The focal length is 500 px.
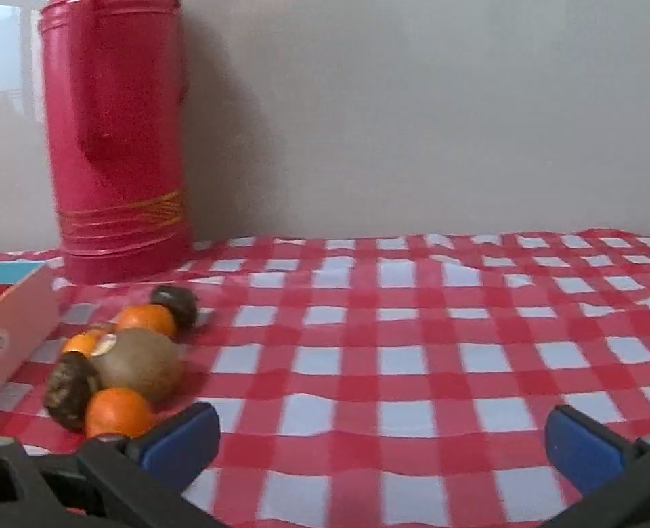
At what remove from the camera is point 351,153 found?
57.4 cm

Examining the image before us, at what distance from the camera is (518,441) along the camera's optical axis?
24.2cm

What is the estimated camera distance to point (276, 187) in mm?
594

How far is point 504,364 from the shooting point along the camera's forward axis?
316 mm

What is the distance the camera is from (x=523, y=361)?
0.32 meters

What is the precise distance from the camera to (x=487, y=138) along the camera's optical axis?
554 mm

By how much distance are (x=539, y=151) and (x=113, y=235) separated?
1.577 feet

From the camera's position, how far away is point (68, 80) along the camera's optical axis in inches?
15.91

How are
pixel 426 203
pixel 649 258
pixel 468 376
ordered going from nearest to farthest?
pixel 468 376
pixel 649 258
pixel 426 203

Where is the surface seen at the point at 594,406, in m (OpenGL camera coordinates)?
(0.158, -0.084, -0.260)

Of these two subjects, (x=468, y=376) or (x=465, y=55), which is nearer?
(x=468, y=376)

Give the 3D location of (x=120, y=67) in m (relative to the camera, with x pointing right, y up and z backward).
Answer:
(-0.191, 0.181, -0.414)

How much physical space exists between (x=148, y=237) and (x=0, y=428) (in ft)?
0.83

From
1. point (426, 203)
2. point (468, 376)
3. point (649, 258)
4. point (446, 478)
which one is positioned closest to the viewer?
point (446, 478)

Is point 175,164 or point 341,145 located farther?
point 341,145

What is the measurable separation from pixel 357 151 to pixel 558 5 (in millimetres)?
302

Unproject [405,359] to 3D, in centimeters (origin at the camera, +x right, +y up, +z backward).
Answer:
(5.4, -6.4, -33.1)

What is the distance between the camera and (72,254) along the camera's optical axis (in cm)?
47.3

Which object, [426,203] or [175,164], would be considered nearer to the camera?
[175,164]

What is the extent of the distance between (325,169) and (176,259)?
0.20 meters

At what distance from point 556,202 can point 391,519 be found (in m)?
0.49

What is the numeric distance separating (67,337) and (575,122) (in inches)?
22.98

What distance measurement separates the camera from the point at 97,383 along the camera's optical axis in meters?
0.27
